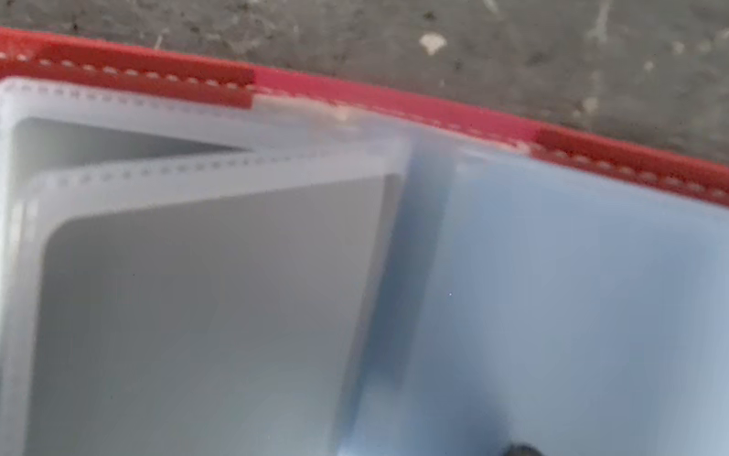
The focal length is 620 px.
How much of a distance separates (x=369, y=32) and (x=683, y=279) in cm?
5.3

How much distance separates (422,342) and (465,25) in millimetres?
45

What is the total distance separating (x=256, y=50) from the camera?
0.096 metres

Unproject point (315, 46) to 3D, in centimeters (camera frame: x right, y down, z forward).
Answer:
(-0.8, -2.7, 9.6)

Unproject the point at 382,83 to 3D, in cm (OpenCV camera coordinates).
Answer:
(0.2, -2.2, 9.8)

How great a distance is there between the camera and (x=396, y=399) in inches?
4.00

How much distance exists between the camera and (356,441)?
10.5 cm

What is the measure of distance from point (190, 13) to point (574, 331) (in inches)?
2.83

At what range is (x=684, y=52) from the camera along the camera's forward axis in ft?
0.316

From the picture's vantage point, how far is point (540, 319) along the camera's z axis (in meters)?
0.095

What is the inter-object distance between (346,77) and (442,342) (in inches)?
1.57

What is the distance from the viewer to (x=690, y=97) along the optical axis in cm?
9.9

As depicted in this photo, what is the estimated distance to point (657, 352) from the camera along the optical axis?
0.316 ft

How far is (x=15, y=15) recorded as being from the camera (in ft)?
0.306

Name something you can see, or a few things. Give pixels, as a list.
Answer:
- raised sleeve (189,380)
